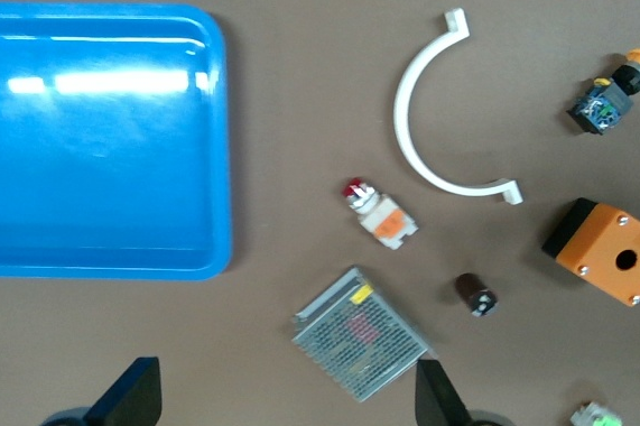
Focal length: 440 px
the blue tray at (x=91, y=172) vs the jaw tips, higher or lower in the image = higher
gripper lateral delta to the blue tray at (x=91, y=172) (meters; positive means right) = -0.224
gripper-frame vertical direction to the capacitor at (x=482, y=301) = down
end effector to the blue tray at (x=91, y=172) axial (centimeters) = 29.5
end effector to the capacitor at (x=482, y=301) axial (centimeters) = 27.3
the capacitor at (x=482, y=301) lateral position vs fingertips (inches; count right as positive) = +7.1
